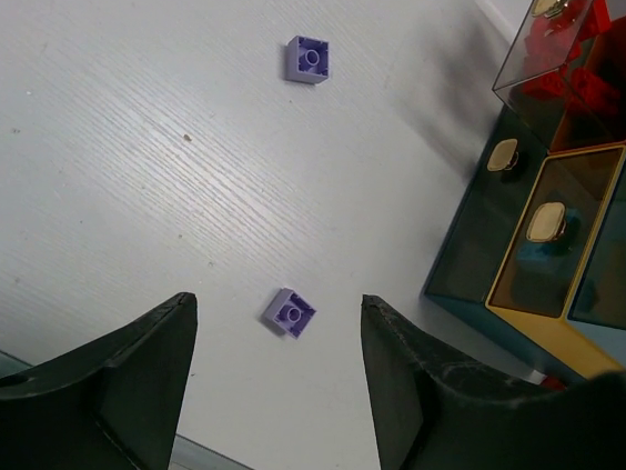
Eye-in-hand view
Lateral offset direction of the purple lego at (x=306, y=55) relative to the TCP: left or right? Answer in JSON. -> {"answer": "right"}
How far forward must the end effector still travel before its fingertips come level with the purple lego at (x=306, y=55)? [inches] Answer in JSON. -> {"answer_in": 11.6}
